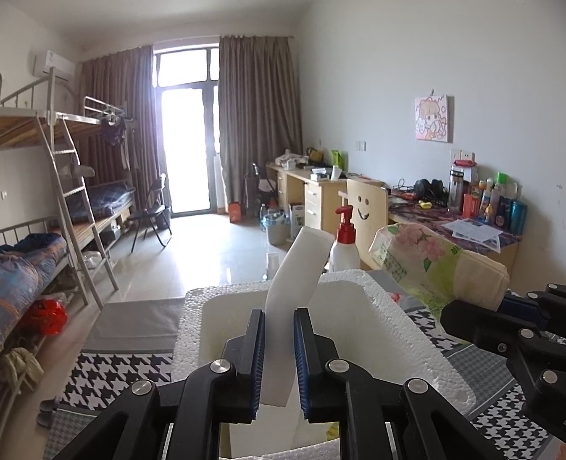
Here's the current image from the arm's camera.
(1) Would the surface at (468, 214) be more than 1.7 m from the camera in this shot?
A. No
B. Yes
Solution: A.
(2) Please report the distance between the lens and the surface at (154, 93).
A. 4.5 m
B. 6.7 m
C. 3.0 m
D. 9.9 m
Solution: C.
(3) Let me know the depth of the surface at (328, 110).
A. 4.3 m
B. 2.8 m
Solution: B.
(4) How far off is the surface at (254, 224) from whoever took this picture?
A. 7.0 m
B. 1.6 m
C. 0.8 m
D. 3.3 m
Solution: D.
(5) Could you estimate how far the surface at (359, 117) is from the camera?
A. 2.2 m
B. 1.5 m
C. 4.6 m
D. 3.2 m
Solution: A.
